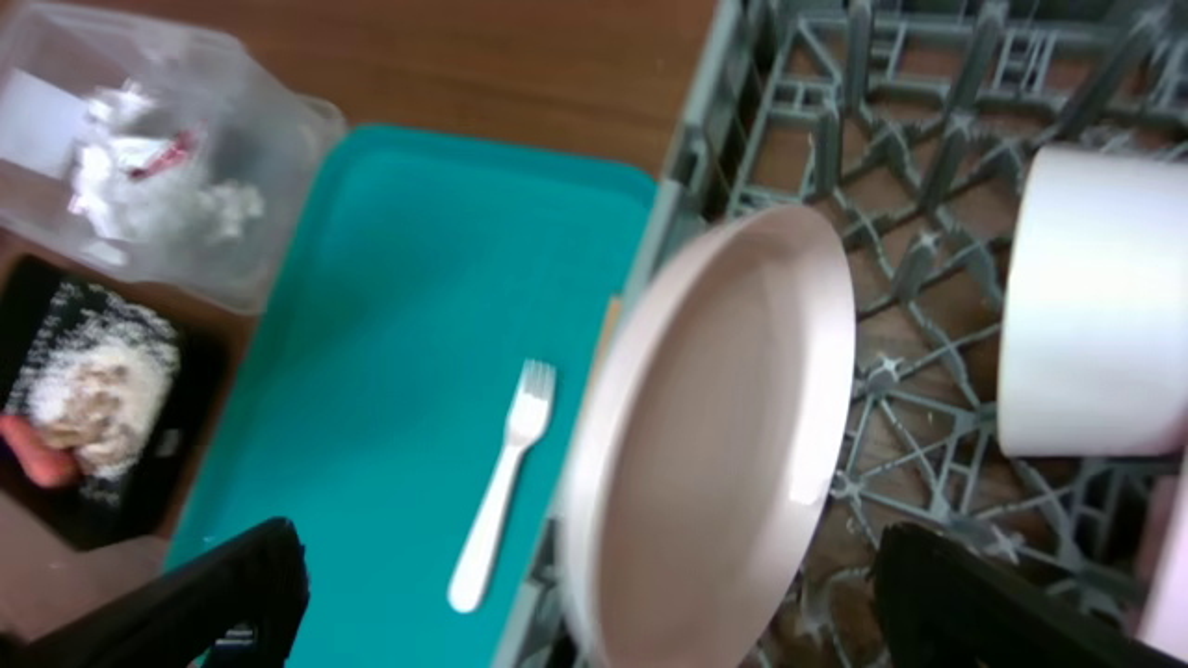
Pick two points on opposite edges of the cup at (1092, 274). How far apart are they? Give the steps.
Real size ≈ 10.0 cm
Edges: (1092, 153), (1092, 455)
Size in the image = 455 - 153 = 302 px
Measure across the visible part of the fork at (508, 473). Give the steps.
Real size ≈ 15.8 cm
Edges: (462, 611), (545, 364)
Size in the image = √((545 - 462)² + (611 - 364)²) = 261 px
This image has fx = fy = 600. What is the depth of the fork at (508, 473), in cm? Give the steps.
Depth = focal length × real size / size in the image = 600 × 15.8 / 261 = 36.3 cm
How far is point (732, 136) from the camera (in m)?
0.34
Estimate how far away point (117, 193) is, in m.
0.55
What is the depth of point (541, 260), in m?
0.40
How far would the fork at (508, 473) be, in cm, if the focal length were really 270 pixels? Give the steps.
Depth = focal length × real size / size in the image = 270 × 15.8 / 261 = 16.3 cm
